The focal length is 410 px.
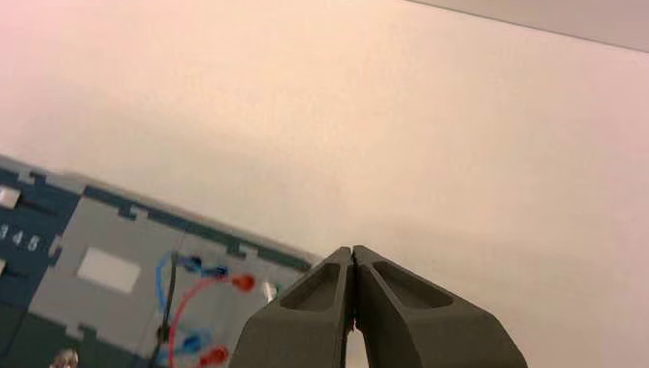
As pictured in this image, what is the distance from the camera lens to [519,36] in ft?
1.511

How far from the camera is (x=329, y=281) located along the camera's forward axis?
10.5 centimetres

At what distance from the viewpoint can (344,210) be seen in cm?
41.7

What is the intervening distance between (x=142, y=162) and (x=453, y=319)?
16.82 inches

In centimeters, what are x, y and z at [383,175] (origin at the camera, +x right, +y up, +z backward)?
(6.1, 0.9, -42.5)

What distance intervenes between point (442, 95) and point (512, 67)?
85mm

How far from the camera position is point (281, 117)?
44.9 cm

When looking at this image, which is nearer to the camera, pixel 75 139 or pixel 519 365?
pixel 519 365

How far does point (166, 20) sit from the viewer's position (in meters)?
0.490

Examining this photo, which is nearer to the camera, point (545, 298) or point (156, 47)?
point (545, 298)

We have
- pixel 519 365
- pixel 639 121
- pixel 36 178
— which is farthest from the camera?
pixel 639 121

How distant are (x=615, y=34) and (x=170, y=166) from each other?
499 millimetres

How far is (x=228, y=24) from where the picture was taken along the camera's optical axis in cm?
48.4

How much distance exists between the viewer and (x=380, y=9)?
479mm

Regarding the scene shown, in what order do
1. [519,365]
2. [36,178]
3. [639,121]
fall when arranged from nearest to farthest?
1. [519,365]
2. [36,178]
3. [639,121]

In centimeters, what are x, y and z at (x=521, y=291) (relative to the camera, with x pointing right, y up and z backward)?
(18.9, -10.4, -38.7)

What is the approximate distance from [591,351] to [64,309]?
1.507ft

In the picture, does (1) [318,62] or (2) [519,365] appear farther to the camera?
(1) [318,62]

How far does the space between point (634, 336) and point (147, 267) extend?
1.439 feet

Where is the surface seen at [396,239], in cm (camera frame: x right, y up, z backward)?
(7.1, -5.6, -40.7)

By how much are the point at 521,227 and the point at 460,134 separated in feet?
0.369

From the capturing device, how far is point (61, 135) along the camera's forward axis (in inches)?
17.97

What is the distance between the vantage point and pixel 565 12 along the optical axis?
1.411 feet
